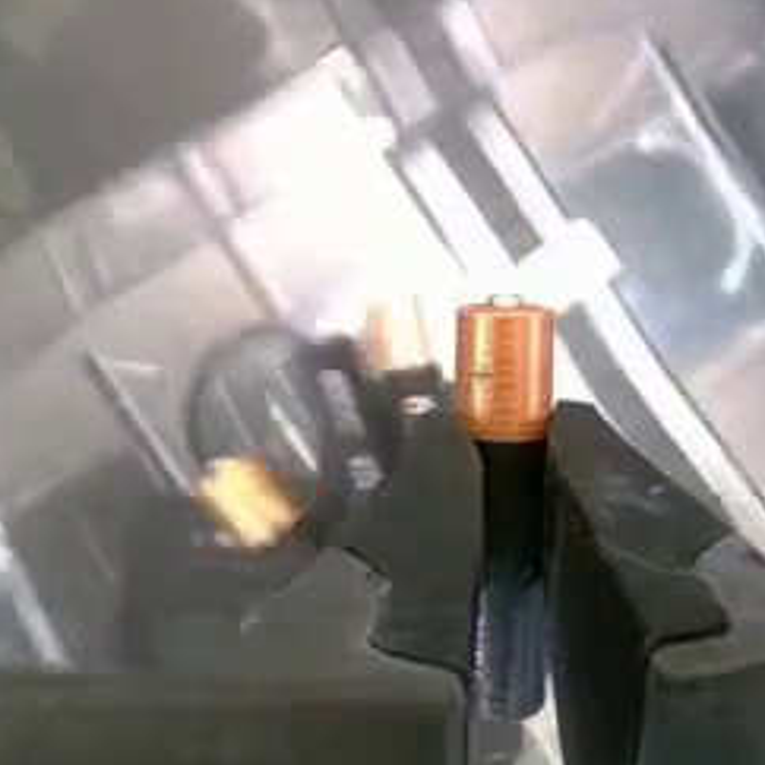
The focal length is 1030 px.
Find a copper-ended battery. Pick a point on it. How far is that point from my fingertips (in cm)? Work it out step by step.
Where the fingertips would meet: pixel (477, 461), depth: about 10.9 cm
Copper-ended battery: pixel (501, 358), depth: about 9.9 cm
Forward = object depth - fingertip depth = 9.9 - 10.9 = -1.0 cm
Right of the fingertips: about 0.1 cm
Down from the fingertips: about -1.2 cm
Total distance = sqrt(forward^2 + right^2 + down^2) = sqrt((-1.0)^2 + 0.1^2 + (-1.2)^2) = 1.6 cm
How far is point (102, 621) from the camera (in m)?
0.172
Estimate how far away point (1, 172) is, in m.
0.187
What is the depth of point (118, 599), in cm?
17.2
